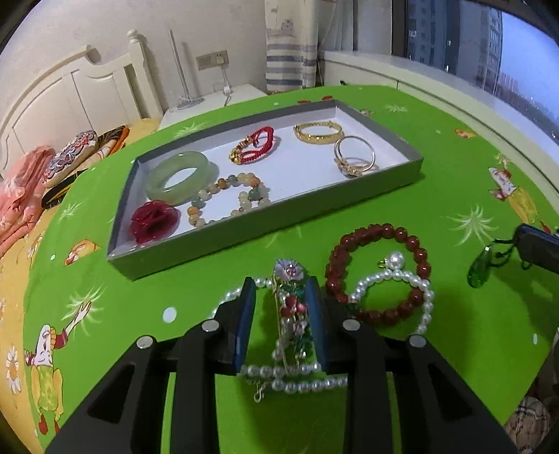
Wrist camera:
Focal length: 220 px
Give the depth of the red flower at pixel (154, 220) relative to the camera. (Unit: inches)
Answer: Roughly 6.7 in from the viewpoint.
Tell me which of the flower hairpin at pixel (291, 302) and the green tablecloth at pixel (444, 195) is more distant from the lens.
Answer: It would be the green tablecloth.
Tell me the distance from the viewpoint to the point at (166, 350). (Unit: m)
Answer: Somewhere near 0.068 m.
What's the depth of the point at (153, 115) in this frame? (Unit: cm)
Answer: That's 98.9 cm.
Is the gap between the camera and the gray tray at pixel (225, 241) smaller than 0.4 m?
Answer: yes
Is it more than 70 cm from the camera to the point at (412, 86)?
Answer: no
